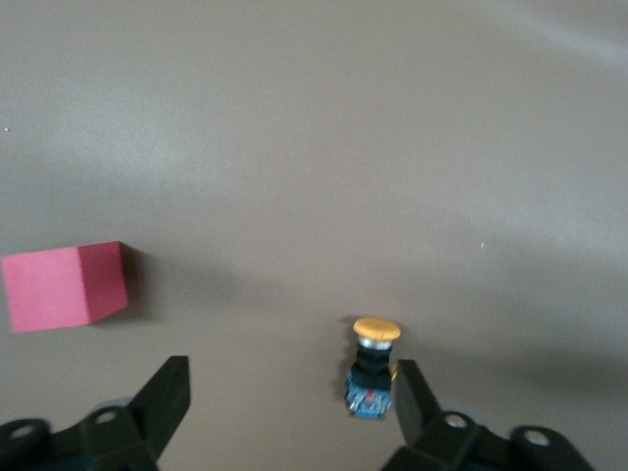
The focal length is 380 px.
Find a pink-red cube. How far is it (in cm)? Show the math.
Location: (66, 287)
Edge pixels: (60, 249), (70, 325)
Apparent size = sqrt((70 - 60)^2 + (325 - 249)^2) = 77 px
True size: about 5.8 cm
Distance from the camera = focal length * true size / apparent size = 380 * 5.8 / 77 = 28.6 cm
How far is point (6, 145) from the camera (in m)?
0.332
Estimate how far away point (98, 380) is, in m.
0.345
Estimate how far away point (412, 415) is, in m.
0.126
